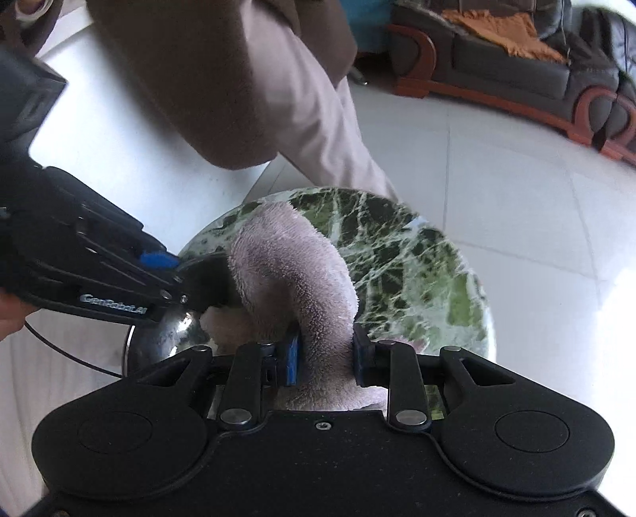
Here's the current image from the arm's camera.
Checking: how far is the spot at (292,402) from my camera right now in cm? Digits only. -> 11.6
Can you measure the spot at (141,60) to the spot at (453,127) in cm? Digits only. -> 118.6
I'm trying to figure out if the spot at (141,60) or the spot at (103,302) is closer to the camera. Which? -> spot at (103,302)
Depth estimate for the spot at (423,105), please. Give it in cm. Digits only. -> 121.3
